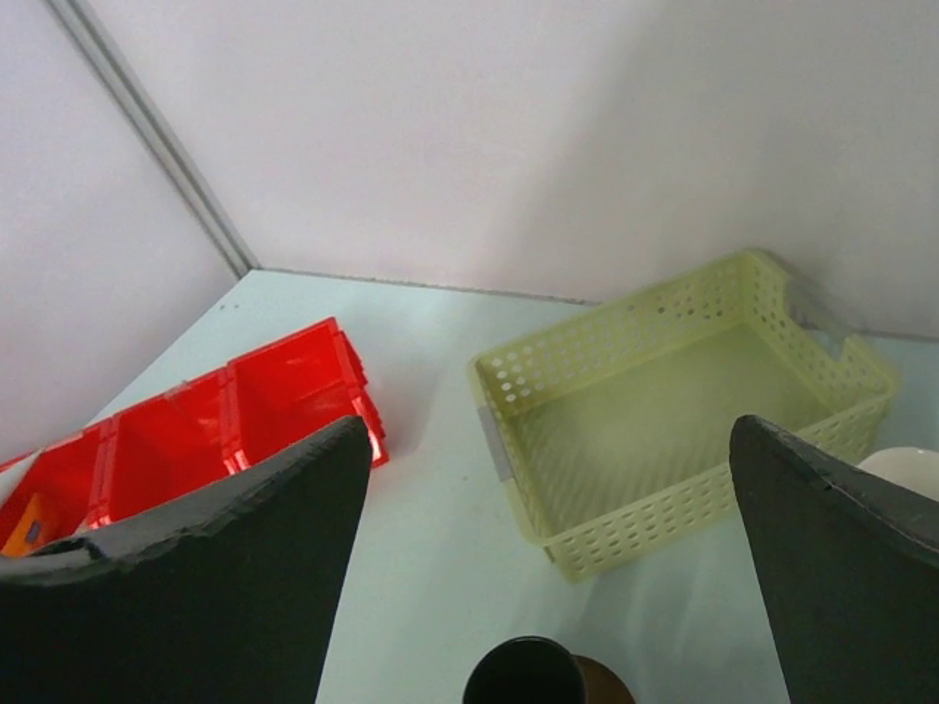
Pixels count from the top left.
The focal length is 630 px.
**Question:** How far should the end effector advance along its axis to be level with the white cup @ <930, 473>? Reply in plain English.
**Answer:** The approach depth from the fingertips to the white cup @ <930, 473> is about 10.0 cm.

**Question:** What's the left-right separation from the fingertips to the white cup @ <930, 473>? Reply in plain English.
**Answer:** The TCP must translate sideways to align with the white cup @ <930, 473>, by 22.7 cm right.

